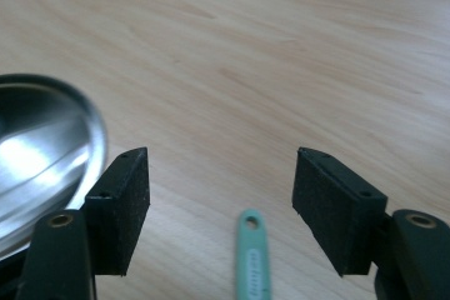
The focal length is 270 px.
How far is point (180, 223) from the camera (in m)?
0.16
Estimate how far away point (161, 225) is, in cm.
15.7
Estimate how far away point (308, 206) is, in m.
0.09
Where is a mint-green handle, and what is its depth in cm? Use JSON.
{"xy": [251, 246], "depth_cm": 14.9}
